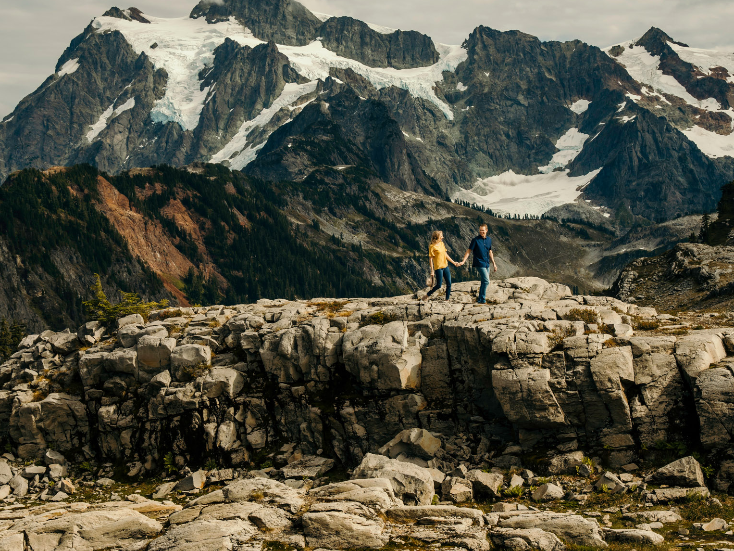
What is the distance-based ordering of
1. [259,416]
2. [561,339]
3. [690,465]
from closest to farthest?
[690,465] → [561,339] → [259,416]

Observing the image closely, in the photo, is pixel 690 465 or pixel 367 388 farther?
pixel 367 388

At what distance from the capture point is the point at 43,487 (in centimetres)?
4065

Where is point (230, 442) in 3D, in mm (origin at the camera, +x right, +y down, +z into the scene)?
(-8300, 10184, 39439)

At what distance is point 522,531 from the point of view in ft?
77.7

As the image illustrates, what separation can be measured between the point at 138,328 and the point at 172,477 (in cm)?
1229

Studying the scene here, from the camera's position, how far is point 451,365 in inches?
1420

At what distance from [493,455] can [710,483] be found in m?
9.93

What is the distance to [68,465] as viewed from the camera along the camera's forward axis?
4269 cm

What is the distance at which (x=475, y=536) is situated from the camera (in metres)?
23.9

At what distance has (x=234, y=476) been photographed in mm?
37873

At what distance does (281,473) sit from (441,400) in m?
9.90

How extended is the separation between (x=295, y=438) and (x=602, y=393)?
18.3m

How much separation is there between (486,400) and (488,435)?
1.84m

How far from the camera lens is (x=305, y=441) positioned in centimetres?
3868

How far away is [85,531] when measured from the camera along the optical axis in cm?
2780

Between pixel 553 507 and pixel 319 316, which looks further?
pixel 319 316

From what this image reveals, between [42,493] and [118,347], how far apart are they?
1079 centimetres

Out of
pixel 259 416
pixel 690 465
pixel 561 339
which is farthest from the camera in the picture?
pixel 259 416

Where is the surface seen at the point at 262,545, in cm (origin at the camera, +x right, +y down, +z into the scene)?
(-396, 1023, 2461)

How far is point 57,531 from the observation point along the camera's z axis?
91.6 feet

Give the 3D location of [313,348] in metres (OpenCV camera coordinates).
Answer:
(-3.25, 4.47, 39.39)

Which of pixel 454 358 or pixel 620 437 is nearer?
pixel 620 437
